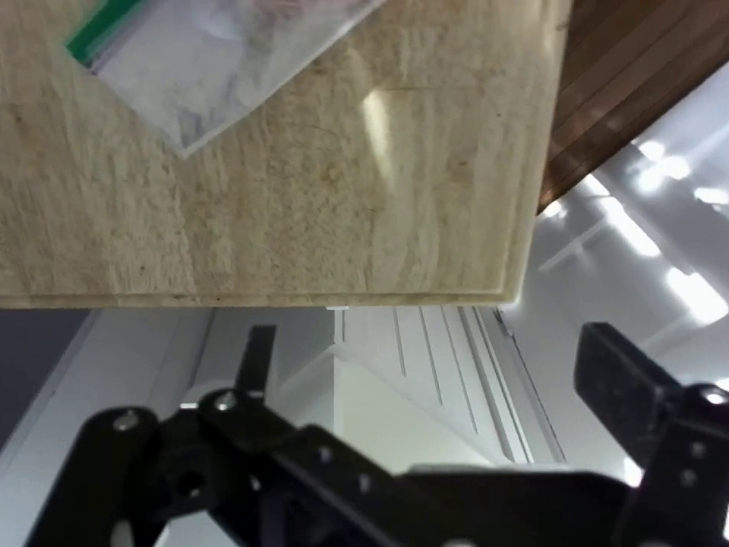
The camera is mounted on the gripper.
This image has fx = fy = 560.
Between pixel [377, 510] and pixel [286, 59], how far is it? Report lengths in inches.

11.2 inches

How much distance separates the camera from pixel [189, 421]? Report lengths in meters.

0.113 meters

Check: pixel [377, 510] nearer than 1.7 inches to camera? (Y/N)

N

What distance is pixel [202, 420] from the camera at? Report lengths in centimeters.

10.9 centimeters

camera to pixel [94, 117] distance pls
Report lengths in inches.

13.1 inches

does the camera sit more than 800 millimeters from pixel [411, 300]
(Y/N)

N

